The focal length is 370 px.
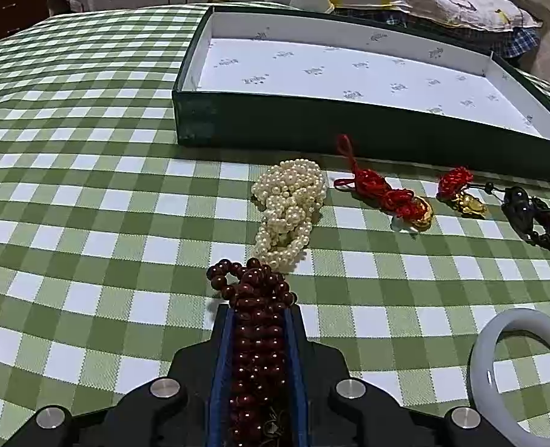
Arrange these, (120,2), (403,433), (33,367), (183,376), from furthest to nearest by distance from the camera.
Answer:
(120,2), (33,367), (183,376), (403,433)

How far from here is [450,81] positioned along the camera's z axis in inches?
13.44

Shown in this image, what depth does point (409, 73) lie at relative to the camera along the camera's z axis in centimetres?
33.5

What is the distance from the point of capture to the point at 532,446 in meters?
0.096

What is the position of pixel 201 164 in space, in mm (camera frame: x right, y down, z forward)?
(-40, -32, 199)

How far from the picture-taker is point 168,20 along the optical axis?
0.385 meters

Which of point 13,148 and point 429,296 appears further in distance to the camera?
point 13,148

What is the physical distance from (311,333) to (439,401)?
57mm

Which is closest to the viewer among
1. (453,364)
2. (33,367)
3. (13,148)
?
(33,367)

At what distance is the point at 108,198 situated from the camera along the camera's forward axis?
174 millimetres

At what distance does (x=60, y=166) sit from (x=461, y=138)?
0.239m

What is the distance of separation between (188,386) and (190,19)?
0.427 metres

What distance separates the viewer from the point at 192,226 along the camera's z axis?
0.547ft

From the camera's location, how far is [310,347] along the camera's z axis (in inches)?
3.62

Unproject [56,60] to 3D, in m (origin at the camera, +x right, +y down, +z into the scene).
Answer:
(-0.212, -0.160, 0.297)

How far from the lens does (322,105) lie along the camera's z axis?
190mm

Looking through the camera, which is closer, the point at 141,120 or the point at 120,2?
the point at 141,120

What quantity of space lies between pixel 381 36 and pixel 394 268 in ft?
0.975

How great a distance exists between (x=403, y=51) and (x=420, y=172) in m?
0.221

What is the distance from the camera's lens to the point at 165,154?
0.664 feet

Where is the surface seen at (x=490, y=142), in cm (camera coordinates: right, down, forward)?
(13.9, -5.2, 20.9)

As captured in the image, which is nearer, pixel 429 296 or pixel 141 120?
pixel 429 296

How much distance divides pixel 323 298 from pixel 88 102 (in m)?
0.215
